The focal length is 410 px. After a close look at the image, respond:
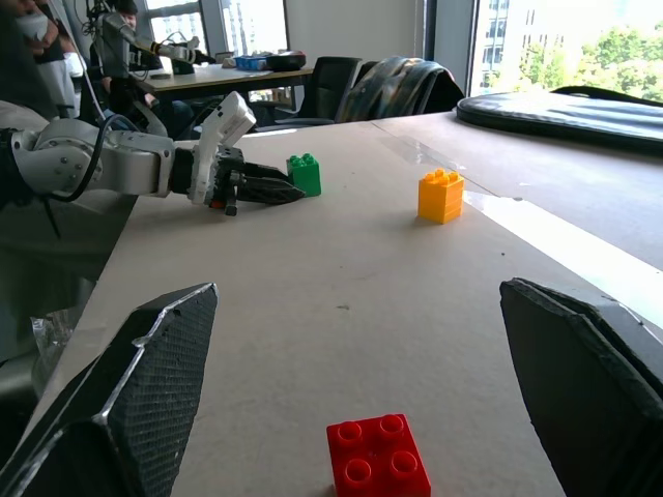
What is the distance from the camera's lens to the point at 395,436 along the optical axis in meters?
0.148

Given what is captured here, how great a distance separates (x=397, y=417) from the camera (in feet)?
0.508

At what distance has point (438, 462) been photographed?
0.592 feet

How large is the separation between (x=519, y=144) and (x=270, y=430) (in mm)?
552

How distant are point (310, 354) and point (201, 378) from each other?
0.162 metres

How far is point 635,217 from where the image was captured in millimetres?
363

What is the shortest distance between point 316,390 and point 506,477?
9.7 centimetres

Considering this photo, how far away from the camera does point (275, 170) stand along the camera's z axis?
17.62 inches

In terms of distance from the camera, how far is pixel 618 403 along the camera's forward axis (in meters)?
0.061

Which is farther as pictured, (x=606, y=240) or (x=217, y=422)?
(x=606, y=240)

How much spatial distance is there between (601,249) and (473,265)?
0.104 meters

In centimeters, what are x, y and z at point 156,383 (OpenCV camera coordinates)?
(-2.9, 2.3, 7.0)

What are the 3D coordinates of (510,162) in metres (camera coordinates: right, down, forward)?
(0.236, -0.109, 0.528)

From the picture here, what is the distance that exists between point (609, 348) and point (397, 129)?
0.706 m

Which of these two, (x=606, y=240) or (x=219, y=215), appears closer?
(x=606, y=240)

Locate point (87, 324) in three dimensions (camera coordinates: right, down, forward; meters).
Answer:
(-0.162, 0.053, 0.281)

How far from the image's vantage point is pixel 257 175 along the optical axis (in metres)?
0.437

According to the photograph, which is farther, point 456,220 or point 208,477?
point 456,220

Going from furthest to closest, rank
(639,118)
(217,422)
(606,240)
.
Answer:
(639,118)
(606,240)
(217,422)

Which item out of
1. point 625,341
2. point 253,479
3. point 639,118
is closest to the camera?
point 625,341

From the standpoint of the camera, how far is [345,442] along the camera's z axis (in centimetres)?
14.6

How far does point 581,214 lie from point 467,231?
0.111 meters

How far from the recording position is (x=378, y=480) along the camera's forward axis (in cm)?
13.8
